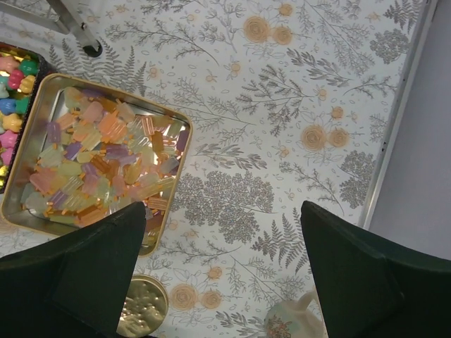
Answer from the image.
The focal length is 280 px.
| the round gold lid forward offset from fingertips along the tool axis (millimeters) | 16 |
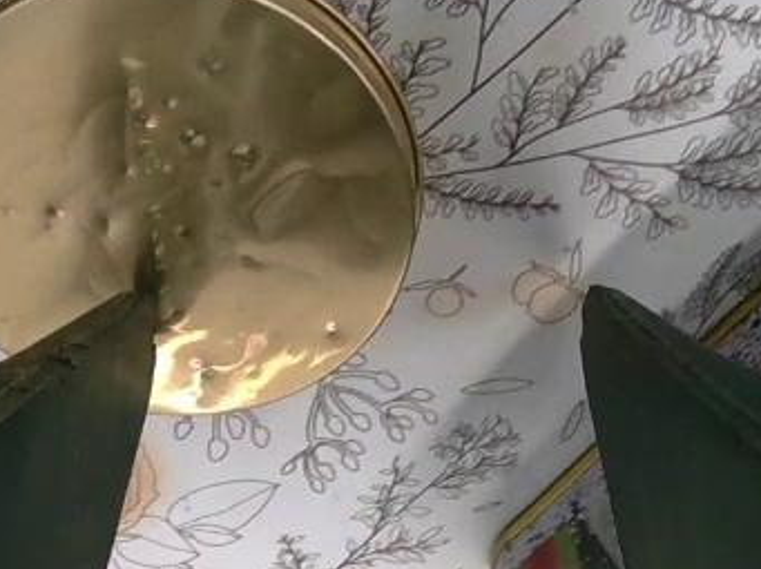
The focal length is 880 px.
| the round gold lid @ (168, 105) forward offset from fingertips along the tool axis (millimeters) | 12 |
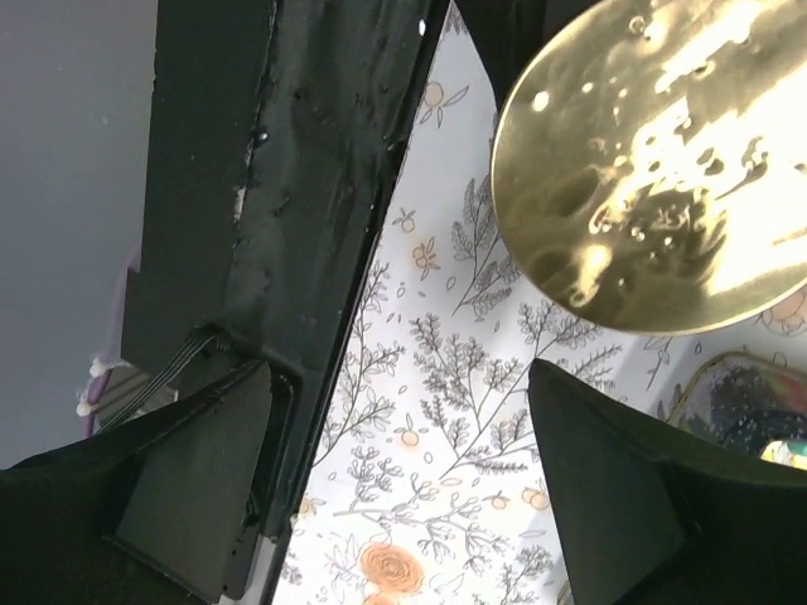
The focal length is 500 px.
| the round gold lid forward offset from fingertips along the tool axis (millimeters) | 16 |
